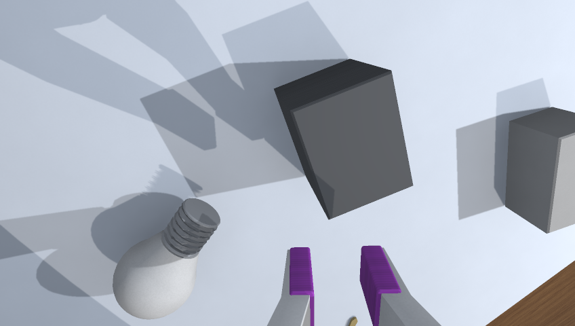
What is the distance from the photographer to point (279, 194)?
0.727ft

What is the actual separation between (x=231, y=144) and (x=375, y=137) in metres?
0.09

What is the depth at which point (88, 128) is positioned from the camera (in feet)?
0.60

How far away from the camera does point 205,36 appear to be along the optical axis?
0.17 m

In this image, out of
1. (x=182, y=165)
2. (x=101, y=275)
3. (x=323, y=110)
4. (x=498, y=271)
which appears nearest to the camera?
(x=323, y=110)

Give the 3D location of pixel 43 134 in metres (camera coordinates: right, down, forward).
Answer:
(-0.138, -0.016, 0.179)

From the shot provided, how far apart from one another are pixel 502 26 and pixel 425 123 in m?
0.07

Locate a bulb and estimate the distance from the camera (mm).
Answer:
(165, 263), 181 mm

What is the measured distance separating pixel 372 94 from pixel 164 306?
0.16m

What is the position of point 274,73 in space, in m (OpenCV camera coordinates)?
(-0.007, -0.054, 0.188)

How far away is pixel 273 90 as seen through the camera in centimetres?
19.2

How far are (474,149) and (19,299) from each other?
34.2 cm

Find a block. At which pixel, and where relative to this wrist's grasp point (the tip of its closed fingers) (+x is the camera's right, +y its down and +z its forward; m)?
(347,134), offset (0.006, -0.061, 0.003)

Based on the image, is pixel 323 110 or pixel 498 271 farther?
pixel 498 271

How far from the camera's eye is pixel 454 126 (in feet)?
0.74

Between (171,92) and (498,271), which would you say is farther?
(498,271)

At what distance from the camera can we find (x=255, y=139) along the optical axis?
0.20 meters

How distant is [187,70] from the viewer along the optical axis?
17.9cm

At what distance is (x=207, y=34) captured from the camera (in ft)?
0.57
